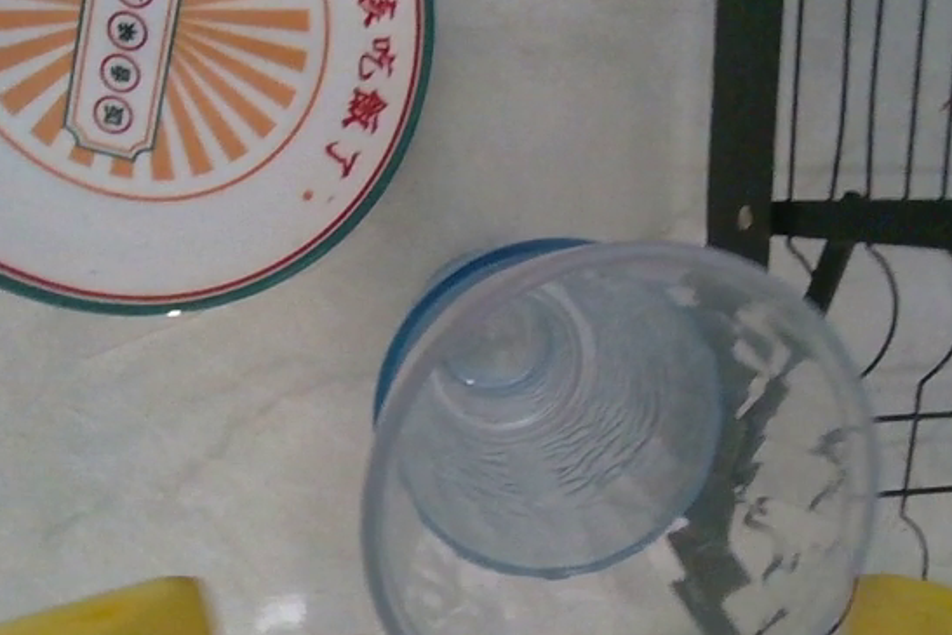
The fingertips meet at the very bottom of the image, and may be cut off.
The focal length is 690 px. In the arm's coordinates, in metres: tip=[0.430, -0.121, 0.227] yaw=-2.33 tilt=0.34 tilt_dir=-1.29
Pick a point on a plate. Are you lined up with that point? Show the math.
Plate: pixel (167, 91)
Spot straight below the gripper: (440, 361)
Gap right in the image ≈ -0.092 m
Gap up in the image ≈ 0.103 m
Image right, in the arm's axes = (cos(yaw), sin(yaw)) = (cos(-2.33), sin(-2.33)) = (-0.688, -0.725)
Image up, in the arm's axes = (-sin(yaw), cos(yaw)) = (0.725, -0.688)
Move = gap right × image right + gap up × image up = -0.092 × (-0.688, -0.725) + 0.103 × (0.725, -0.688) = (0.138, -0.004) m
Target = tip + move = (0.430, -0.121) + (0.138, -0.004) = (0.568, -0.125) m
Distance to move = √(0.138² + (-0.004)²) = 0.138 m
Lined up (within 0.02 m)? 0.138 ≥ 0.02, so no
